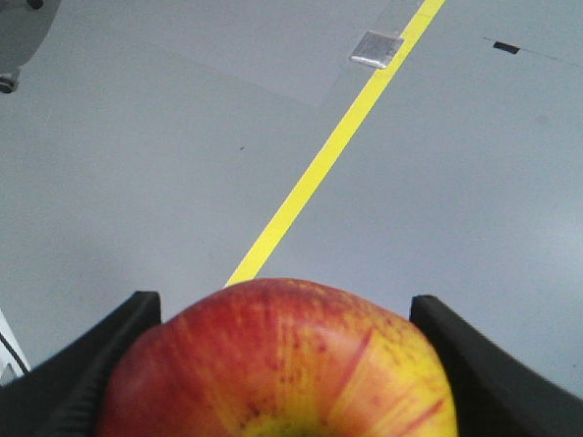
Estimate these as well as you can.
Input: Which of pixel column 155, row 162 and pixel column 469, row 433 is the camera farther from? Answer in a sentence.
Output: Looking at pixel column 155, row 162 and pixel column 469, row 433, the one further back is pixel column 155, row 162.
Input: Please tell me whether pixel column 347, row 306 or pixel column 437, row 70 is farther from the camera. Answer in a sentence.
Output: Comparing how far pixel column 347, row 306 and pixel column 437, row 70 are from the camera, the farther is pixel column 437, row 70.
Input: Could you estimate how far pixel column 421, row 203 is from the camera? Answer in a sentence.
Output: Along the camera's viewing axis, pixel column 421, row 203 is 115.8 centimetres out.
Input: Please identify which of pixel column 536, row 150 and pixel column 8, row 14 is nearest the camera. Answer in a sentence.
Output: Measured from the camera, the closer of pixel column 536, row 150 and pixel column 8, row 14 is pixel column 536, row 150.
Input: distance between pixel column 437, row 70 and pixel column 469, row 433? Answer in a sentence.
Output: The estimated distance from pixel column 469, row 433 to pixel column 437, row 70 is 136.3 centimetres.
Input: Between pixel column 421, row 203 and pixel column 536, row 150, what's the distance? Answer in a sentence.
Output: The 3D distance between pixel column 421, row 203 and pixel column 536, row 150 comes to 29.1 centimetres.
